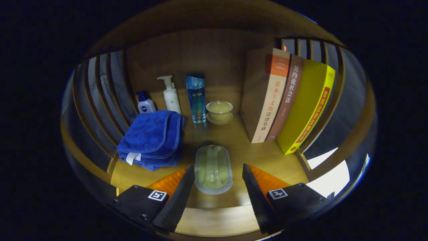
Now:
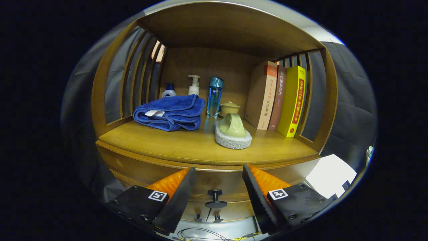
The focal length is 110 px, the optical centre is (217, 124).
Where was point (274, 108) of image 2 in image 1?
[276, 119]
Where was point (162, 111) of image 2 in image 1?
[139, 154]
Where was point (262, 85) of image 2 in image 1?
[262, 84]
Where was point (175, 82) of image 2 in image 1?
[147, 87]
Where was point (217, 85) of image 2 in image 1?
[197, 86]
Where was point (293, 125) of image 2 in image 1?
[296, 144]
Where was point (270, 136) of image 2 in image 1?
[263, 159]
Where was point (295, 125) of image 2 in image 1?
[298, 144]
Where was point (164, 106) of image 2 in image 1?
[137, 145]
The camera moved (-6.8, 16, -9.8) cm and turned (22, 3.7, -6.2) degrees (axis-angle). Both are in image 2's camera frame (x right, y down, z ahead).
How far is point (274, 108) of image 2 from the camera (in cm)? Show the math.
Same point in image 1: (276, 119)
Lens distortion: too large to triangulate
Depth: about 33.6 cm
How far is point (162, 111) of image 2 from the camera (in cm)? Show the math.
Same point in image 1: (139, 154)
Lens distortion: too large to triangulate
Depth: about 24.2 cm
